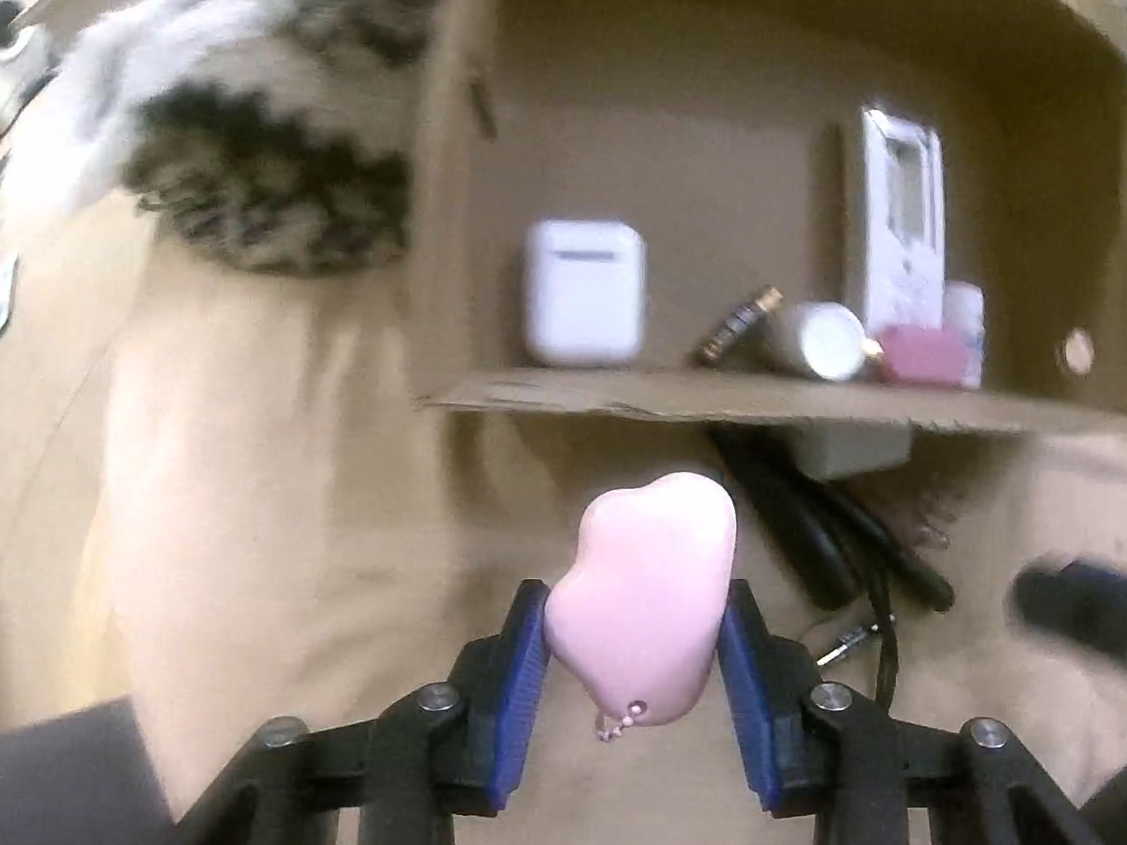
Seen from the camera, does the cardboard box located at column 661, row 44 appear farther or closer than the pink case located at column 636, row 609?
farther
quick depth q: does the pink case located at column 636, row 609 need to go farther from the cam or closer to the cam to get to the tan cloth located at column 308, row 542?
farther
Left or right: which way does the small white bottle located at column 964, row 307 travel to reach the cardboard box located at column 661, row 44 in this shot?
left
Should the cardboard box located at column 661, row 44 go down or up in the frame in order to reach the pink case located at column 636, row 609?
down
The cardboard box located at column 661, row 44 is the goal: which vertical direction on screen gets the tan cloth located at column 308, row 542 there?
up
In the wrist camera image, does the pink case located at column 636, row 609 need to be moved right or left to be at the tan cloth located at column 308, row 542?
left
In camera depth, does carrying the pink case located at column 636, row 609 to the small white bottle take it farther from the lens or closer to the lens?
farther
